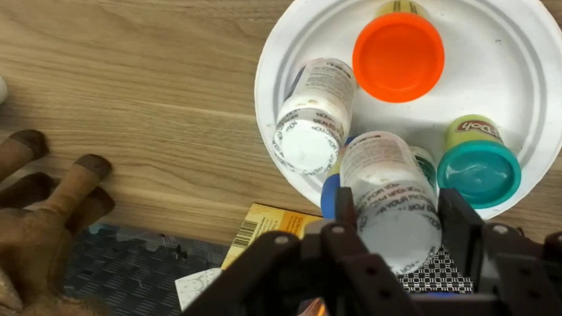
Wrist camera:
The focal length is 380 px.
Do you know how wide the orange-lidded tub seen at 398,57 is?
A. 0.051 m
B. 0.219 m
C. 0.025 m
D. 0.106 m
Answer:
A
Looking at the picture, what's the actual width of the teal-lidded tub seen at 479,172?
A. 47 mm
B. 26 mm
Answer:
A
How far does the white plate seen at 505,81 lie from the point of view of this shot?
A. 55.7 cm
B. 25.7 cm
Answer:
B
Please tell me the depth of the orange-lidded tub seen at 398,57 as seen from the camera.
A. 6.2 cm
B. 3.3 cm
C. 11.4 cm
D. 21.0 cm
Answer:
D
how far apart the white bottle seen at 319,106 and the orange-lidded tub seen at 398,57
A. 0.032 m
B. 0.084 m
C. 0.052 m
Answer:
C
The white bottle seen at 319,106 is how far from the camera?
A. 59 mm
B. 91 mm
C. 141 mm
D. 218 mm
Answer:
D
